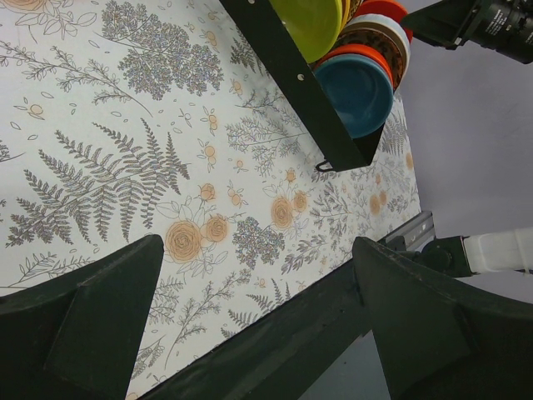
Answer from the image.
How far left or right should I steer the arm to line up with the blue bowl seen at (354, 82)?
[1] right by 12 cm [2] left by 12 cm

[1] right by 12 cm

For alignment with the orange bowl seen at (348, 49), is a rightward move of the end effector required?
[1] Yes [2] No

[1] Yes

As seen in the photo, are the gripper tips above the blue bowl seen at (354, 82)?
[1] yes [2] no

[2] no

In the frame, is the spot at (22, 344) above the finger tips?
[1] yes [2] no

[2] no

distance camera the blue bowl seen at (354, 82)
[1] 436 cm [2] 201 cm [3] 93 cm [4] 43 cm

[4] 43 cm

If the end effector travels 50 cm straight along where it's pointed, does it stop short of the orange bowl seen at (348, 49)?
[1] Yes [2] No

[2] No

